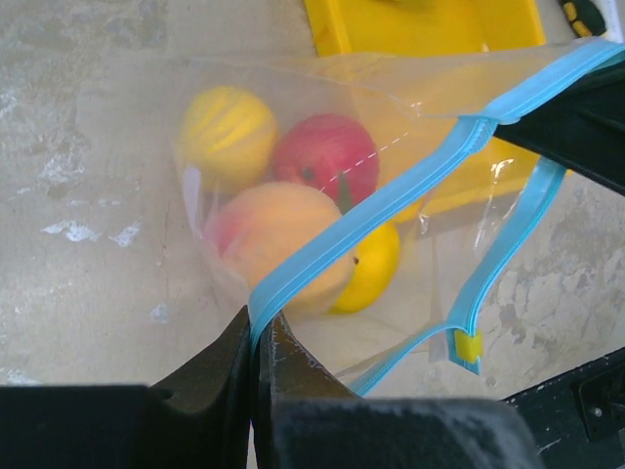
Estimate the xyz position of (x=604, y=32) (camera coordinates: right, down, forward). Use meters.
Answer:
(0.372, -0.257, 0.558)

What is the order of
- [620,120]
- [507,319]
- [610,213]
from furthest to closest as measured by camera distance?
1. [610,213]
2. [507,319]
3. [620,120]

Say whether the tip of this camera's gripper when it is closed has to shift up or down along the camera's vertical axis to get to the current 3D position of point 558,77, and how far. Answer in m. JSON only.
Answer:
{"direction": "up", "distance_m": 0.085}

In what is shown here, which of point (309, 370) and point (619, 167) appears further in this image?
point (619, 167)

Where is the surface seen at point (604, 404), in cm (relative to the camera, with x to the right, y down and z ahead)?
(34.6, 20.1, 51.5)

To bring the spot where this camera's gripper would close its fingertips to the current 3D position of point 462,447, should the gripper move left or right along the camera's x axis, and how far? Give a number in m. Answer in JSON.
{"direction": "right", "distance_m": 0.029}

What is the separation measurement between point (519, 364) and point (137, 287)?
1.361ft

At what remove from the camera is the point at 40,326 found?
0.992 feet

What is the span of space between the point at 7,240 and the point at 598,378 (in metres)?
0.629

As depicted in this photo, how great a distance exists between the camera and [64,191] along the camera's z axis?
31.8 centimetres

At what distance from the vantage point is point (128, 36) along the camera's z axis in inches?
13.66

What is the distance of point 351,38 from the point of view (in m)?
0.432

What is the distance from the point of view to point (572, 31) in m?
0.566

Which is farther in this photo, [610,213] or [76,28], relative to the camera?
[610,213]

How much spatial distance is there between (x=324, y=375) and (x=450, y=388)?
1.332 feet

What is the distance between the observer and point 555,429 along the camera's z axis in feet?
1.594

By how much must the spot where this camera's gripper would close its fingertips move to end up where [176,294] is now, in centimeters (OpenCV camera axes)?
(-9.6, 2.5, 19.7)

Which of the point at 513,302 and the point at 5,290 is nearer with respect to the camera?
the point at 5,290

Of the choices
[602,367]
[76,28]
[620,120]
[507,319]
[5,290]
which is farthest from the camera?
[602,367]

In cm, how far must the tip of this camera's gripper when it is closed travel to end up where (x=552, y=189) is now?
15.3

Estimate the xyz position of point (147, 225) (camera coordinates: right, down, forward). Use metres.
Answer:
(-0.137, -0.008, 0.340)

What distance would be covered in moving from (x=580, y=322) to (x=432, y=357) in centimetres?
22.5

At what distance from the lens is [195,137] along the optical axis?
34.9 centimetres

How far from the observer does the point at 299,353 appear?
0.315ft

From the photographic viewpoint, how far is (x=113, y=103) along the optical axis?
33.8 centimetres

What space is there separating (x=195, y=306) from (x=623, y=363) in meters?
0.522

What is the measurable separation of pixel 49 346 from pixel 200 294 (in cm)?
12.0
